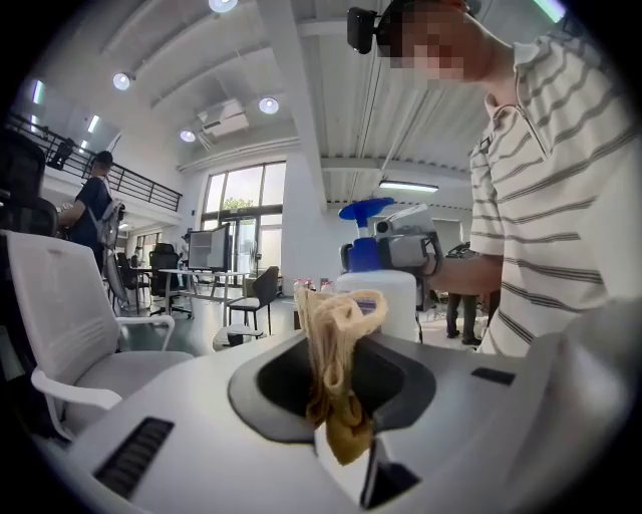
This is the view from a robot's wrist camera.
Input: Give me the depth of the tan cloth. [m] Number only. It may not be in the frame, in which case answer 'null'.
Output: 0.08
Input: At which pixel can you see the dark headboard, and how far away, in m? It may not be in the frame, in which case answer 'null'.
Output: null
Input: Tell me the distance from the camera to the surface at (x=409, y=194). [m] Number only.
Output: 3.18
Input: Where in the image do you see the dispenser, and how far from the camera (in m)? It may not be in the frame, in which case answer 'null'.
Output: (x=379, y=277), 0.10 m
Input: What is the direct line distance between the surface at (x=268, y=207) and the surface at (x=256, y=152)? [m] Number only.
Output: 2.08
